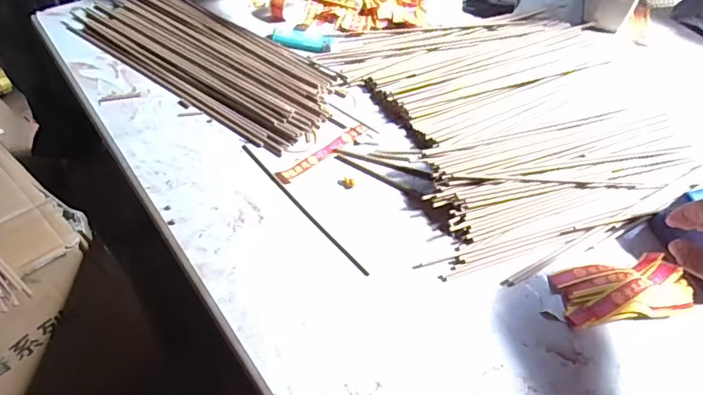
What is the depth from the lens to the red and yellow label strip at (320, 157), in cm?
50.8
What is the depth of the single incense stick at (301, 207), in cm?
46.3
